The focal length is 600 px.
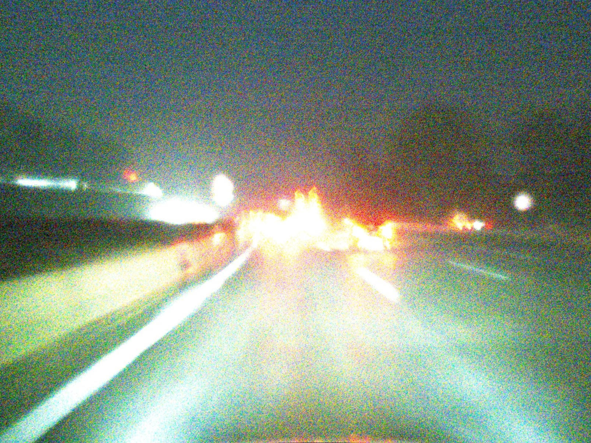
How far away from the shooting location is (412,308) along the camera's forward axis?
1039 cm

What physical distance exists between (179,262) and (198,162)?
2075 centimetres

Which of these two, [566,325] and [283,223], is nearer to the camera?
[566,325]

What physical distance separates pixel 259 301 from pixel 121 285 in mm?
2546

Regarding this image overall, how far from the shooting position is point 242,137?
36.5 m

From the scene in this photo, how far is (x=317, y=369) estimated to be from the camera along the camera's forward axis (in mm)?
6209

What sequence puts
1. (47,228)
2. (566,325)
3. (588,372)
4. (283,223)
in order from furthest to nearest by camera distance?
(283,223)
(47,228)
(566,325)
(588,372)

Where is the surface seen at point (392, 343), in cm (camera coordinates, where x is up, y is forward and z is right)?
(-147, 751, 123)

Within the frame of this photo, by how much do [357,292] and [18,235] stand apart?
6.24 meters

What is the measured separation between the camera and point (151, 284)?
41.3 ft

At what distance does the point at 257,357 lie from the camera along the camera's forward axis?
22.0ft

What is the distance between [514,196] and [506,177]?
1.21 metres

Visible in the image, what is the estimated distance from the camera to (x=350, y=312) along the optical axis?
9.89m

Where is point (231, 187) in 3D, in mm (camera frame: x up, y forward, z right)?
(1964, 36667, -3928)

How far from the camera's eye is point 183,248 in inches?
683

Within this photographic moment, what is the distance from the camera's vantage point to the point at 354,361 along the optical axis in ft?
21.5

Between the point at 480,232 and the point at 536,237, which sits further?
the point at 480,232

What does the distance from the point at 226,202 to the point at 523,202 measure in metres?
17.8

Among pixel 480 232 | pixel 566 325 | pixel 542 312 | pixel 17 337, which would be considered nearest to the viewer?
pixel 17 337

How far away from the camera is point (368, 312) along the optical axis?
9910 millimetres

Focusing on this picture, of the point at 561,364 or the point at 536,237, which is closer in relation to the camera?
the point at 561,364

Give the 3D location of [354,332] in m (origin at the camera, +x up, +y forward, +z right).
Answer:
(-1.45, 8.17, 0.81)

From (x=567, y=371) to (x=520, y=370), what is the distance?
496 mm
